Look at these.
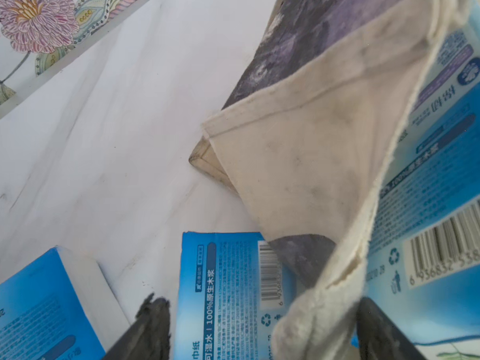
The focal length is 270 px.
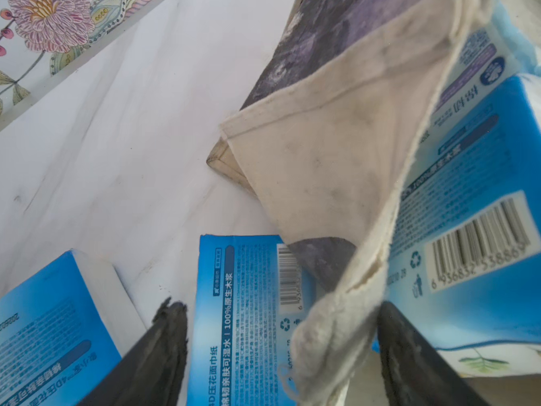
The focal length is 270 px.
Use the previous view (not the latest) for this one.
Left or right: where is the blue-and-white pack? left
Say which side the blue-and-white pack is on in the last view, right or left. left
